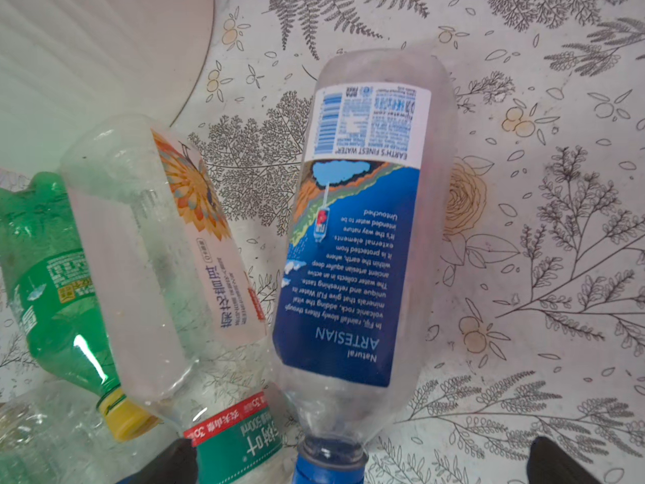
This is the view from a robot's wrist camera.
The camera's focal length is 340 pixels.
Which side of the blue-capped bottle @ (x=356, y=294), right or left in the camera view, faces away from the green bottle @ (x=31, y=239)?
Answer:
Right
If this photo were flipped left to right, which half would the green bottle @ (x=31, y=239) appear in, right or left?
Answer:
Right
